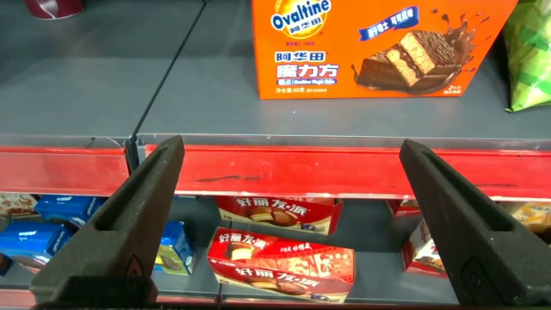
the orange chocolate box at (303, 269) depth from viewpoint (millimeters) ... 461
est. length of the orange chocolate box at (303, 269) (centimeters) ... 24.5
